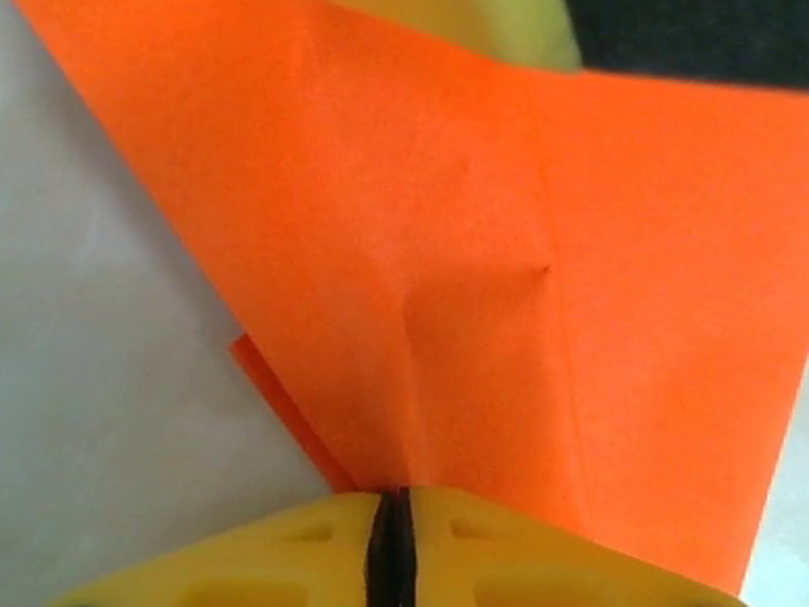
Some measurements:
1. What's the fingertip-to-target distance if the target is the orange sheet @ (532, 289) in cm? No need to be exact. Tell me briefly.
3 centimetres from the fingertips.
